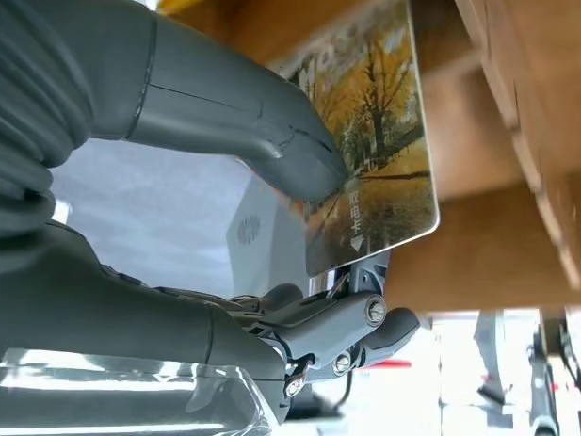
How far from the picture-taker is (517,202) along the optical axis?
0.628 ft

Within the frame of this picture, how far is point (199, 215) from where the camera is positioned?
2.66 m

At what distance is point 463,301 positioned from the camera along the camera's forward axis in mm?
192

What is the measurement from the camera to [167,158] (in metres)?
2.02

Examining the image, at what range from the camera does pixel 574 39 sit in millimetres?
135

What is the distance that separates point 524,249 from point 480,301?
33 millimetres

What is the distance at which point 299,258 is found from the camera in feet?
4.10

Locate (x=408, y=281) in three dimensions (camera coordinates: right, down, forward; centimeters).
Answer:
(6.4, 3.4, 21.6)

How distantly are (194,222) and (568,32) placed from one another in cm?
275.1

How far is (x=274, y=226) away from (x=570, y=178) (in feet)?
3.45

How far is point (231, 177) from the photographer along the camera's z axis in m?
2.11

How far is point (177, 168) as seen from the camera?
2.09 metres

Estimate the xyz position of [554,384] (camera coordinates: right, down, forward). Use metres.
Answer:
(1.090, 0.690, 1.555)

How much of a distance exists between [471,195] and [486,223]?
0.02 meters

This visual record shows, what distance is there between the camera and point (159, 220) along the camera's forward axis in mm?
2814

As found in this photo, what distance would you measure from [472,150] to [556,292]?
0.244ft

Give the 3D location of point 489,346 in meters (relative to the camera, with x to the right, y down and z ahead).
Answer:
(1.561, 1.006, 3.020)

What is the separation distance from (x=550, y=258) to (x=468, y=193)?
5.2cm
